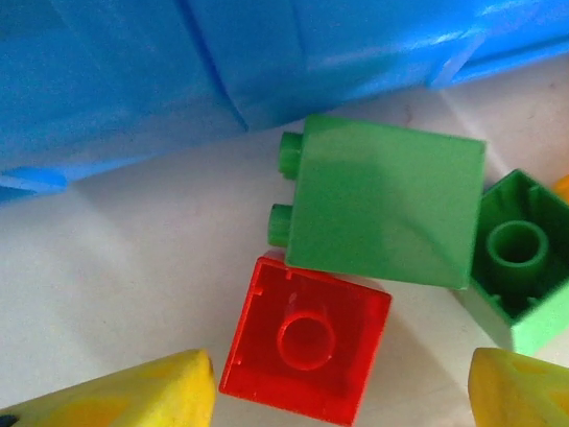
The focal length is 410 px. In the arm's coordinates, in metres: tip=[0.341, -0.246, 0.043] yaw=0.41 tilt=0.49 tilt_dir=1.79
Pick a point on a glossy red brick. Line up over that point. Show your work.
Glossy red brick: at (305, 340)
Spot straight below the gripper: (341, 370)
Error right in the picture ≈ -0.008 m
Error up in the picture ≈ 0.007 m
Picture right, in the arm's axes = (cos(yaw), sin(yaw)) = (cos(0.41), sin(0.41)) = (0.917, 0.399)
Picture up, in the arm's axes = (-sin(yaw), cos(yaw)) = (-0.399, 0.917)
Move = error right * picture right + error up * picture up = -0.008 * (0.917, 0.399) + 0.007 * (-0.399, 0.917) = (-0.010, 0.003) m
New position = tip + move = (0.341, -0.246) + (-0.010, 0.003) = (0.331, -0.243) m
Distance to move = sqrt((-0.010)^2 + 0.003^2) = 0.010 m
Lined up before the move (within 0.02 m)? 0.010 < 0.02, so yes
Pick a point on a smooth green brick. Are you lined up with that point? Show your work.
Smooth green brick: at (381, 213)
Spot straight below the gripper: (341, 370)
Error right in the picture ≈ 0.008 m
Error up in the picture ≈ 0.035 m
Picture right, in the arm's axes = (cos(yaw), sin(yaw)) = (cos(0.41), sin(0.41)) = (0.917, 0.399)
Picture up, in the arm's axes = (-sin(yaw), cos(yaw)) = (-0.399, 0.917)
Move = error right * picture right + error up * picture up = 0.008 * (0.917, 0.399) + 0.035 * (-0.399, 0.917) = (-0.007, 0.035) m
New position = tip + move = (0.341, -0.246) + (-0.007, 0.035) = (0.334, -0.211) m
Distance to move = sqrt((-0.007)^2 + 0.035^2) = 0.036 m
Lined up (within 0.02 m)? 0.036 >= 0.02, so no
